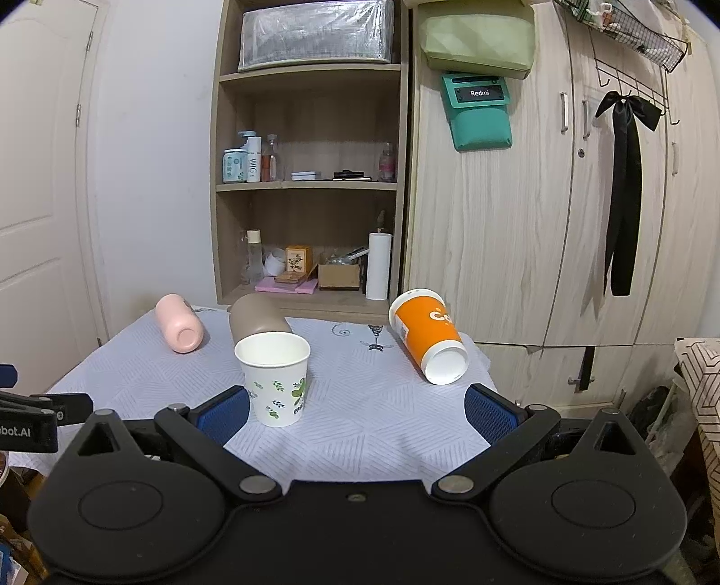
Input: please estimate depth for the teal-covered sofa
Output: teal-covered sofa not visible
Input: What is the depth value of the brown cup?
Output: 40.6 centimetres
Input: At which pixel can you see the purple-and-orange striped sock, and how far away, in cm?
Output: not in the image
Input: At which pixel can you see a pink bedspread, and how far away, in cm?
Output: pink bedspread not found
